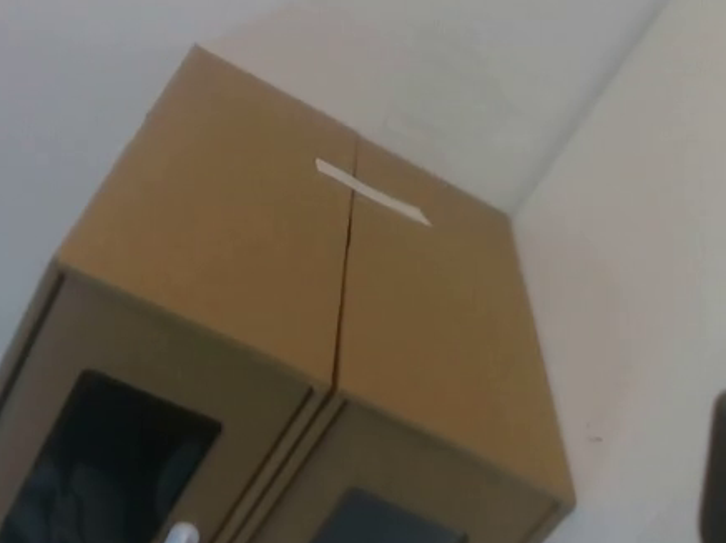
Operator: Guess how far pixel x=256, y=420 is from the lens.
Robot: Approx. 487 millimetres.
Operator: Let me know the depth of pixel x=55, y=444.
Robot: Approx. 500 millimetres.
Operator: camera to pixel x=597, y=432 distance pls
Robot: Approx. 531 millimetres.
